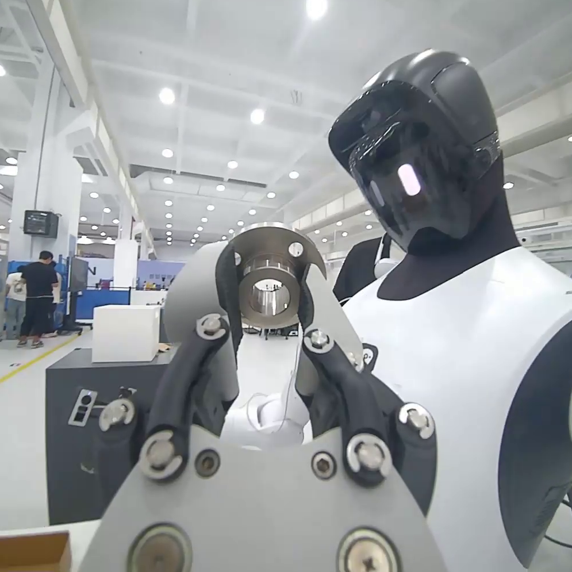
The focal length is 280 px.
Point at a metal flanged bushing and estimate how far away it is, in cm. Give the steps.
Location: (273, 254)
Opposite edges: (274, 222), (287, 325)
Apparent size = sqrt((287 - 274)^2 + (325 - 222)^2) = 104 px
Actual size: about 5.2 cm
Depth = focal length * actual size / apparent size = 280 * 5.2 / 104 = 14.0 cm
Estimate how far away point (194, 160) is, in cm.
662.8
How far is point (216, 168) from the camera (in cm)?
693.1
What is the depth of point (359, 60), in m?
4.008
